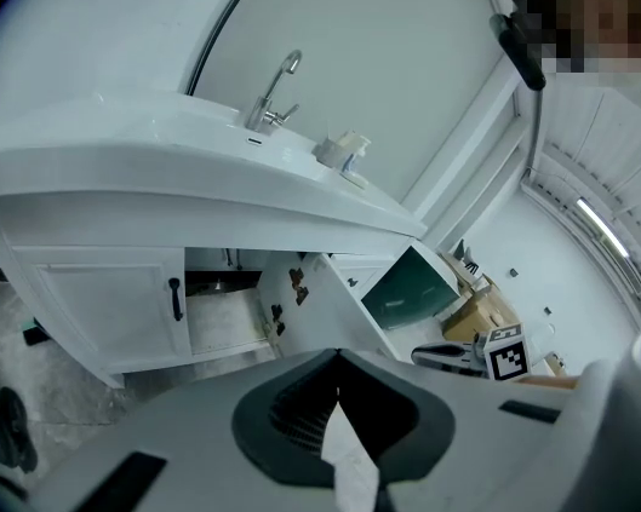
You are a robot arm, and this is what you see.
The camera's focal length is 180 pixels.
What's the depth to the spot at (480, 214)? approximately 232.4 cm
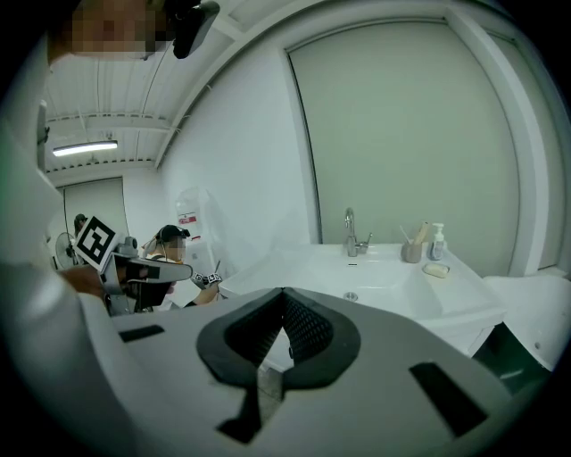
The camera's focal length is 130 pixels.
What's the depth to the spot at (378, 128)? approximately 60.9 cm
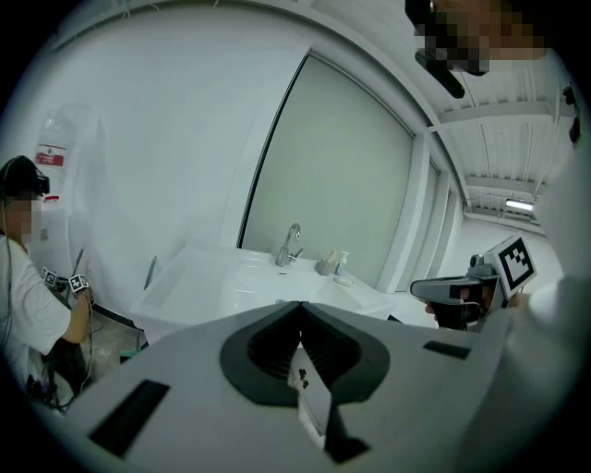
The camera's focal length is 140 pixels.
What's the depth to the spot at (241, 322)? approximately 7.2 cm
